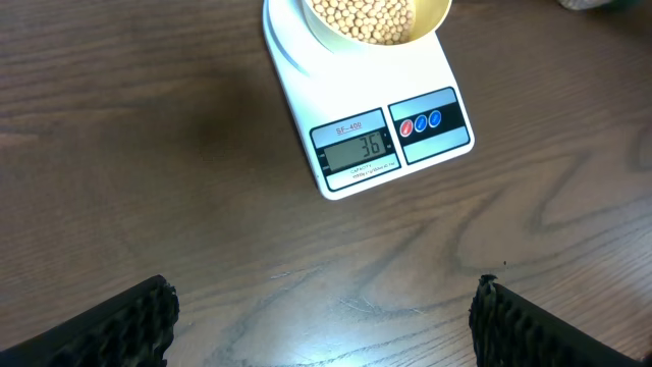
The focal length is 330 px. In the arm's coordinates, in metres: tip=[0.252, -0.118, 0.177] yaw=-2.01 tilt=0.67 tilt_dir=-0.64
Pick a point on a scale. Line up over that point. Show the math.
Scale: at (305, 87)
Going straight down, the gripper lands at: (291, 268)
Gap right in the image ≈ 0.005 m
Gap up in the image ≈ 0.148 m
Image right, in the arm's axes = (cos(yaw), sin(yaw)) = (cos(-2.01), sin(-2.01)) = (-0.425, -0.905)
Image up, in the arm's axes = (-sin(yaw), cos(yaw)) = (0.905, -0.425)
Move = gap right · image right + gap up · image up = 0.005 · (-0.425, -0.905) + 0.148 · (0.905, -0.425) = (0.132, -0.067) m
Goal = tip + move = (0.252, -0.118) + (0.132, -0.067) = (0.384, -0.185) m
Distance to move = √(0.132² + (-0.067)²) = 0.148 m
Lined up already (within 0.02 m)? 0.148 ≥ 0.02, so no
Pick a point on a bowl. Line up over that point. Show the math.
Bowl: at (436, 23)
Going straight down, the gripper lands at: (291, 268)
Gap right in the image ≈ 0.092 m
Gap up in the image ≈ 0.174 m
Image right, in the arm's axes = (cos(yaw), sin(yaw)) = (cos(-2.01), sin(-2.01)) = (-0.425, -0.905)
Image up, in the arm's axes = (-sin(yaw), cos(yaw)) = (0.905, -0.425)
Move = gap right · image right + gap up · image up = 0.092 · (-0.425, -0.905) + 0.174 · (0.905, -0.425) = (0.118, -0.157) m
Goal = tip + move = (0.252, -0.118) + (0.118, -0.157) = (0.370, -0.275) m
Distance to move = √(0.118² + (-0.157)²) = 0.196 m
Lined up already (within 0.02 m)? 0.196 ≥ 0.02, so no
